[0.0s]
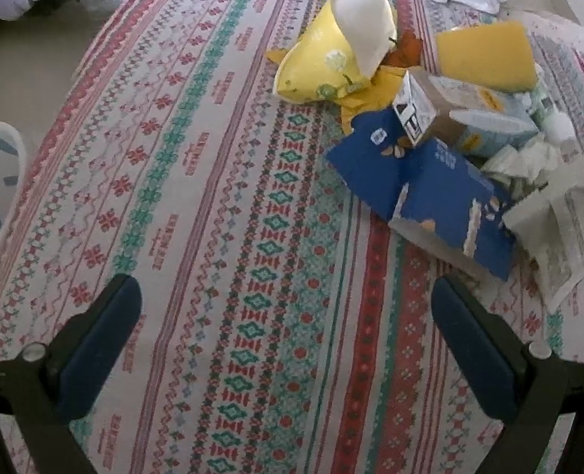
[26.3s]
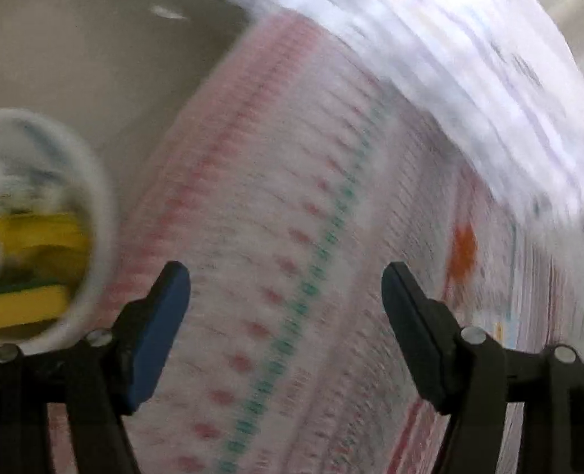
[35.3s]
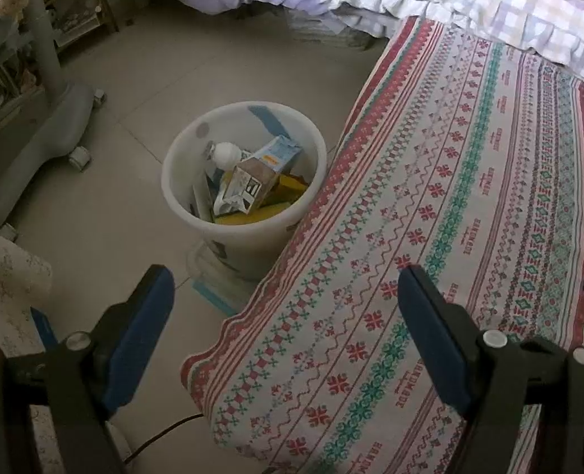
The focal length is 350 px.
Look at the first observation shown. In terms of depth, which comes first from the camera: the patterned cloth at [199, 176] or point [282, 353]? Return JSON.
{"result": "point [282, 353]"}

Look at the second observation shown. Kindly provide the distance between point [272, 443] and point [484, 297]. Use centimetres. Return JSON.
{"result_cm": 30.7}

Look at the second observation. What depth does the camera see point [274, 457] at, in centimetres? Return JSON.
{"result_cm": 21.5}

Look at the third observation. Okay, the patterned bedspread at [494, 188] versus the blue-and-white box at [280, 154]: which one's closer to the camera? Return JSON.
{"result": "patterned bedspread"}

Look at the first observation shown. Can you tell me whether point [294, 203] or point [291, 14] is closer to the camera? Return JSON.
{"result": "point [294, 203]"}

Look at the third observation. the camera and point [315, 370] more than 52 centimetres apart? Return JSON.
{"result": false}

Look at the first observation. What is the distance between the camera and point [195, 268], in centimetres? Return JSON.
{"result_cm": 22.4}

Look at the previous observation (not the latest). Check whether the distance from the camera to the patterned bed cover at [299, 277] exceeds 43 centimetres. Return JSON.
{"result": false}

